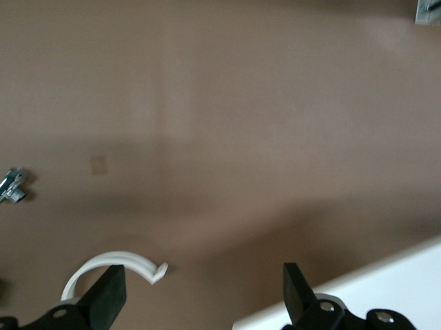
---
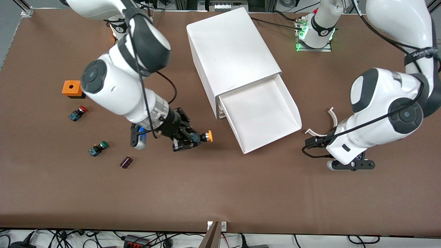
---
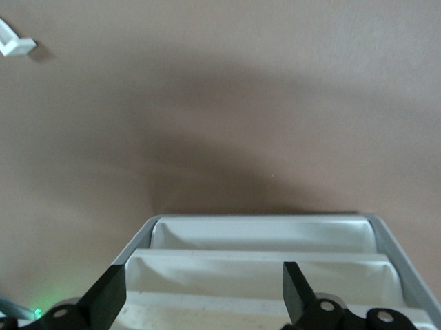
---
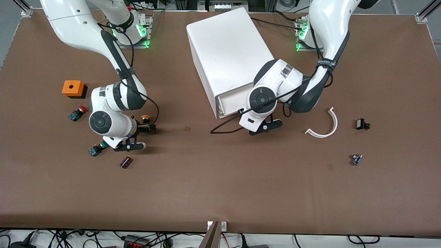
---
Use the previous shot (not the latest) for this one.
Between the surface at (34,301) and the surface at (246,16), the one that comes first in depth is the surface at (246,16).
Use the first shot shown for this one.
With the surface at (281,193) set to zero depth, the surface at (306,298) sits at -0.319 metres.
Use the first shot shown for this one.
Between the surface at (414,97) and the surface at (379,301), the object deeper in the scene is the surface at (414,97).
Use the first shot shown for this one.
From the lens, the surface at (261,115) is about 0.414 metres away.
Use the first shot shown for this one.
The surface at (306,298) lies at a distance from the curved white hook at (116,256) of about 0.379 metres.
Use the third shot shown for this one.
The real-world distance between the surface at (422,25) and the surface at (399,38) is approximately 0.018 metres.
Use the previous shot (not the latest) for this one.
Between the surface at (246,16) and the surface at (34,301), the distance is 0.584 metres.
